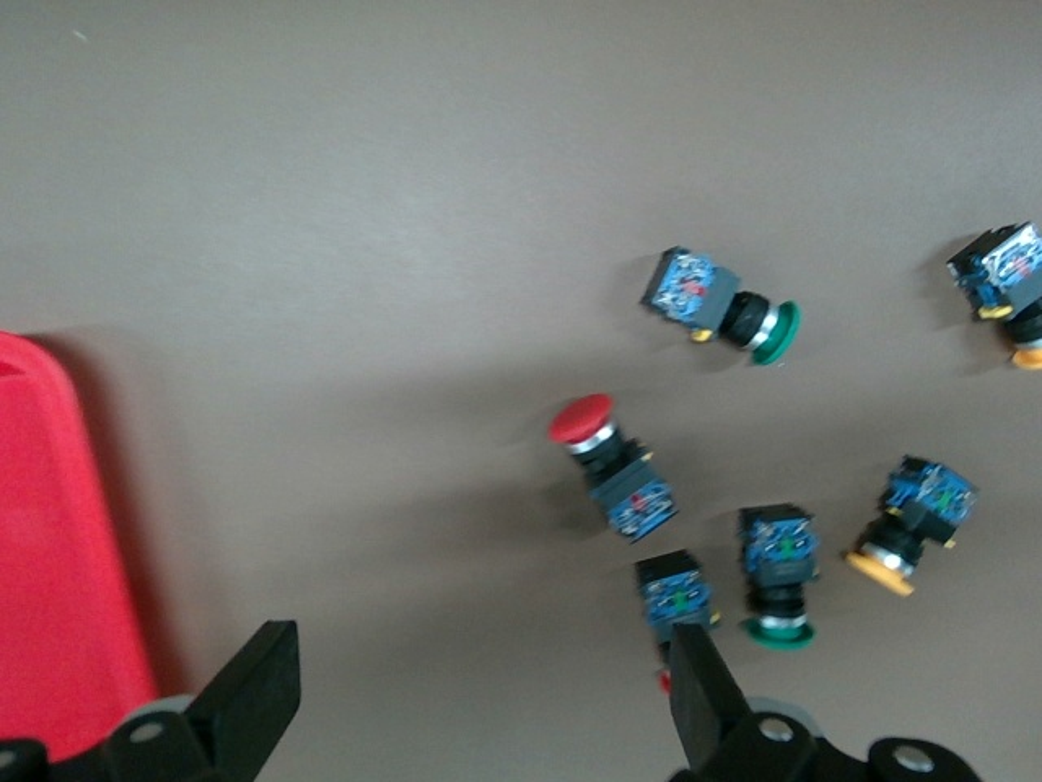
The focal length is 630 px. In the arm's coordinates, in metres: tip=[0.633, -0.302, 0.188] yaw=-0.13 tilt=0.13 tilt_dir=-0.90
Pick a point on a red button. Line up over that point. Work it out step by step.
Red button: pixel (588, 414)
Where the gripper would land: (475, 448)
Error right in the image ≈ 0.060 m
Error up in the image ≈ 0.023 m
Image right, in the arm's axes = (cos(yaw), sin(yaw)) = (cos(-0.13), sin(-0.13)) = (0.992, -0.130)
Image up, in the arm's axes = (-sin(yaw), cos(yaw)) = (0.130, 0.992)
Move = error right × image right + error up × image up = 0.060 × (0.992, -0.130) + 0.023 × (0.130, 0.992) = (0.063, 0.015) m
New position = tip + move = (0.633, -0.302) + (0.063, 0.015) = (0.696, -0.287) m
Length of the move = √(0.063² + 0.015²) = 0.065 m
Already lined up (within 0.02 m)? 0.065 ≥ 0.02, so no
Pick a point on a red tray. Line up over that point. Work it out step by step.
Red tray: pixel (74, 660)
Where the gripper would land: (475, 448)
Error right in the image ≈ -0.226 m
Error up in the image ≈ -0.108 m
Image right, in the arm's axes = (cos(yaw), sin(yaw)) = (cos(-0.13), sin(-0.13)) = (0.992, -0.130)
Image up, in the arm's axes = (-sin(yaw), cos(yaw)) = (0.130, 0.992)
Move = error right × image right + error up × image up = -0.226 × (0.992, -0.130) + (-0.108) × (0.130, 0.992) = (-0.238, -0.078) m
New position = tip + move = (0.633, -0.302) + (-0.238, -0.078) = (0.395, -0.380) m
Length of the move = √((-0.238)² + (-0.078)²) = 0.250 m
Already lined up (within 0.02 m)? 0.250 ≥ 0.02, so no
